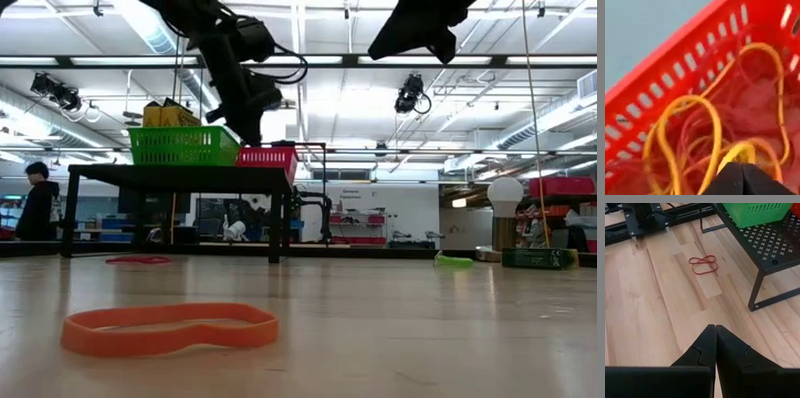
Q1. Give me the difference in range between pixel (738, 87) and pixel (717, 20), the first being farther.
1) 5 cm 2) 3 cm
A1. 2

Q2. Give me the difference in range between pixel (611, 34) and pixel (729, 98), the first being farther.
1) 66 cm 2) 20 cm 3) 121 cm 4) 36 cm
A2. 3

Q3. How far away does pixel (739, 149) sit from the point where this was shot?
1) 16 cm 2) 8 cm
A3. 1

Q4. what is distance between pixel (729, 98) and pixel (611, 34)
1) 264 cm 2) 130 cm
A4. 2

Q5. From the viewpoint of this shot, is pixel (652, 74) under 10 cm away?
1) No 2) Yes
A5. 1

Q6. camera to pixel (715, 6) distance pls
1) 7 cm 2) 14 cm 3) 30 cm 4) 64 cm
A6. 2

Q7. Roughly how far is pixel (715, 6) from pixel (739, 149) in the actual scene?
1) 7 cm 2) 10 cm
A7. 1

Q8. How far would I have to move to get from pixel (717, 20) to pixel (738, 87) in a straight line?
1) 2 cm 2) 4 cm 3) 1 cm 4) 8 cm
A8. 2

